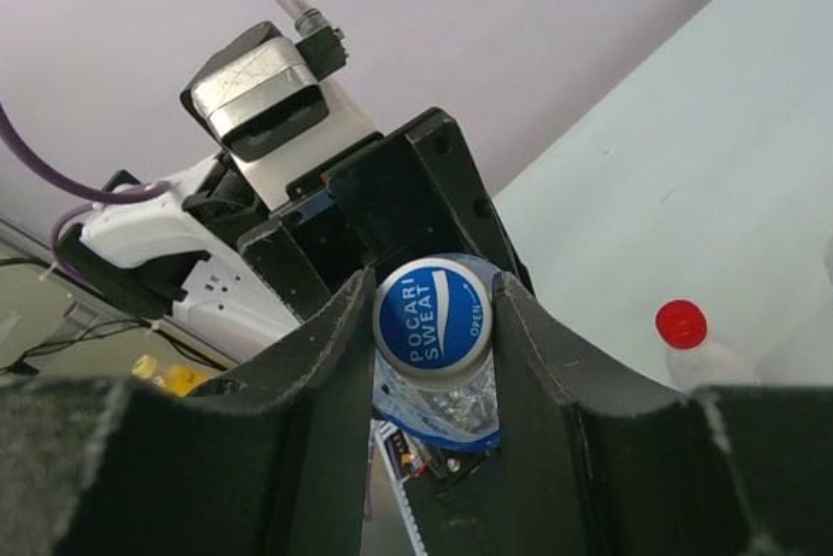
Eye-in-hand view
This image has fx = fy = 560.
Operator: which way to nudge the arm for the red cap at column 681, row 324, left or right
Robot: right
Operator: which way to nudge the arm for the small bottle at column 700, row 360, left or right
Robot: right
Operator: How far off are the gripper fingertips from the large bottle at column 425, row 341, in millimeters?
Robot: 24 millimeters
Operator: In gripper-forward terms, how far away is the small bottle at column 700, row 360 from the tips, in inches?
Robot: 3.4 inches
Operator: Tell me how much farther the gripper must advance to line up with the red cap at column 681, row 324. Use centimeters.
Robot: 9.8 centimeters
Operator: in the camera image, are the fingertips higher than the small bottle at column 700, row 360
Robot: yes
